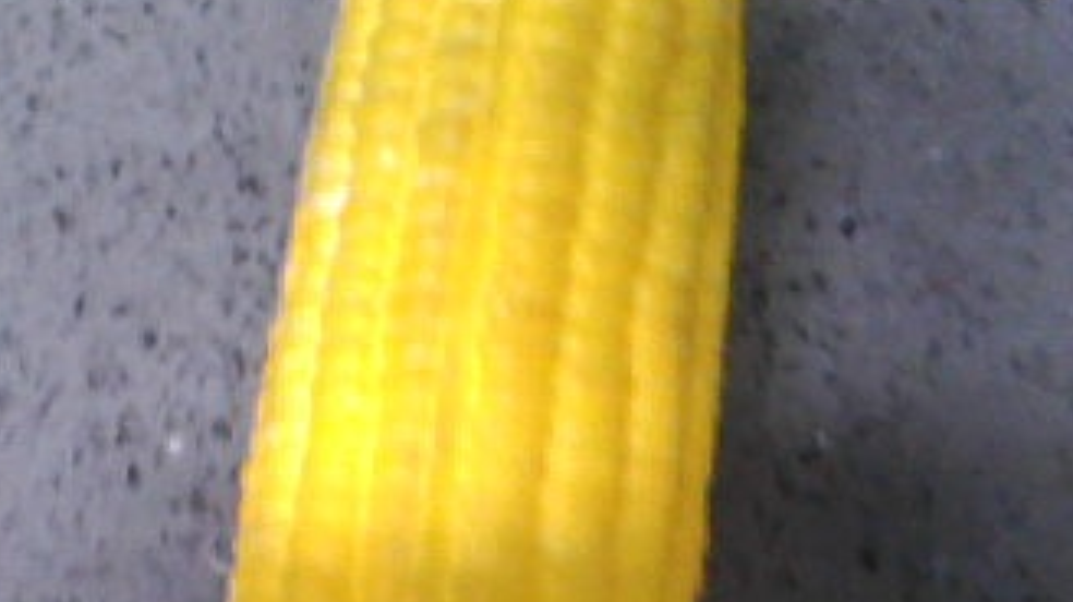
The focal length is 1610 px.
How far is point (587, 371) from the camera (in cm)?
16.3
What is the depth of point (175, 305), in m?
0.209
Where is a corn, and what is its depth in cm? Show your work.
Position in the image: (472, 534)
Edges: (279, 320), (717, 372)
Size in the image = √((717 - 279)² + (372 - 320)²) = 441 px
Physical size ≈ 4.8 cm
Depth = focal length · physical size / size in the image = 1610 · 4.8 / 441 = 17.5 cm
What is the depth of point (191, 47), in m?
0.213
